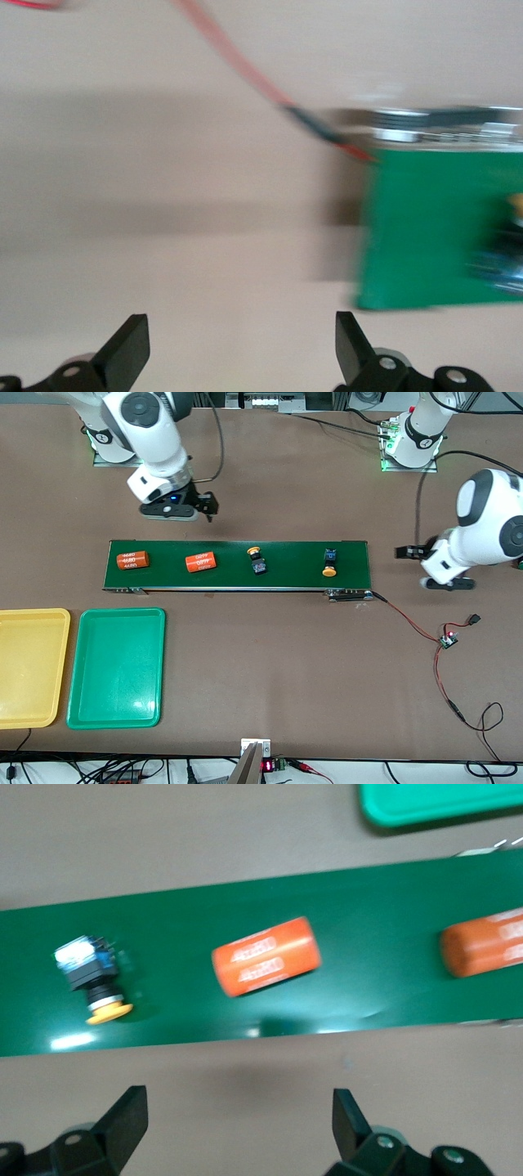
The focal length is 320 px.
gripper-frame offset to the yellow-capped button at (91, 980): left by 0.139 metres, up by 0.047 metres, forward by 0.119 metres
